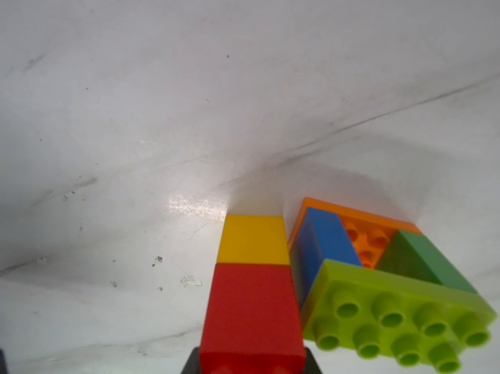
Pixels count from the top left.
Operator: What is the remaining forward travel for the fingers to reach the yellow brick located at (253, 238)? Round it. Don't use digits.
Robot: four centimetres
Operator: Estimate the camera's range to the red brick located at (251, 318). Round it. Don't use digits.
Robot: eight centimetres
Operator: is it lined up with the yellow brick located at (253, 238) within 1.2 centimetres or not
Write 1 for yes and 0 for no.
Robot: 0
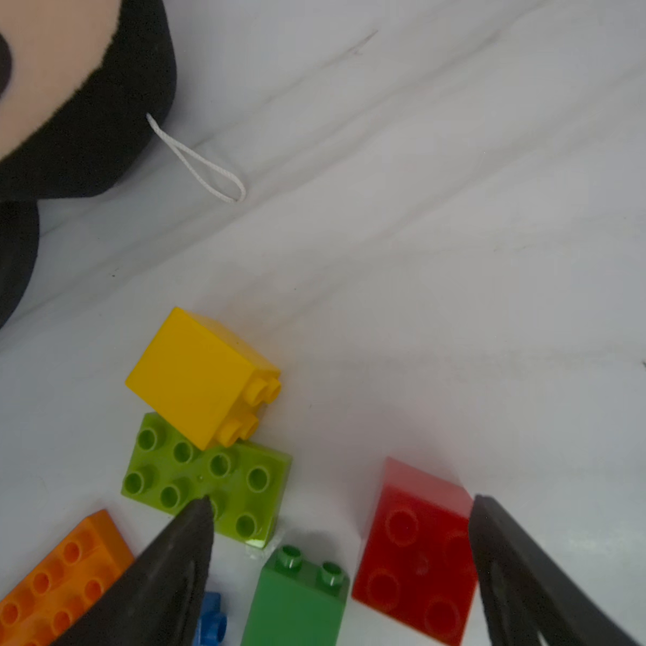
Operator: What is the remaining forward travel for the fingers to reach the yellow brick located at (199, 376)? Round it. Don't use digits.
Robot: four centimetres
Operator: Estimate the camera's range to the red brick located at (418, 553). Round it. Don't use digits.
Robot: ten centimetres
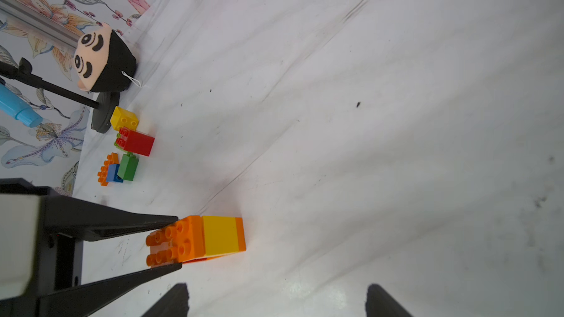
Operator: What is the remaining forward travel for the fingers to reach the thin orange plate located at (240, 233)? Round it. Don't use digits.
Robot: ten centimetres
